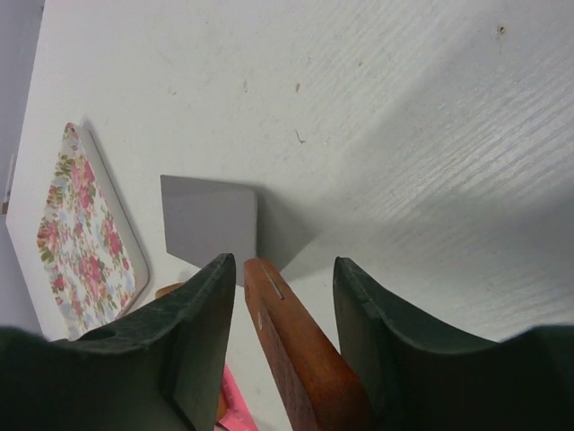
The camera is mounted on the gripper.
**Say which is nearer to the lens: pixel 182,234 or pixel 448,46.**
pixel 448,46

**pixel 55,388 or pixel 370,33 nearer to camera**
pixel 55,388

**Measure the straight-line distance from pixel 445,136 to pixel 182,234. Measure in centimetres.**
23.5 cm

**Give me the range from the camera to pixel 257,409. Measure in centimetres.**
29.9 cm

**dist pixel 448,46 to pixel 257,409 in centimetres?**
27.5 cm

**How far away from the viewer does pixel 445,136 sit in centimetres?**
16.8 cm

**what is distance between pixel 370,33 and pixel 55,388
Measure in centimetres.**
19.0 cm

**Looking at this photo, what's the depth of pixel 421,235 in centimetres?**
18.3 cm

